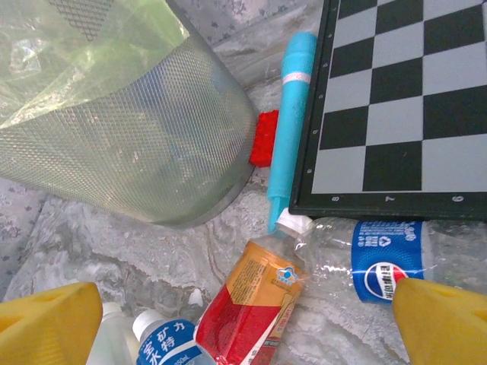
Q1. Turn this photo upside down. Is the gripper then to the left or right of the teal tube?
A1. right

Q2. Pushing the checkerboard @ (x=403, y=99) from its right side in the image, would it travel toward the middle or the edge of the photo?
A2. the middle

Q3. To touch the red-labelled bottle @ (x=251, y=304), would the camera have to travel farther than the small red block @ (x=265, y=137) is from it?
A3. no

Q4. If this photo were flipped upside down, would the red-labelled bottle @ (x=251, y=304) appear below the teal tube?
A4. no

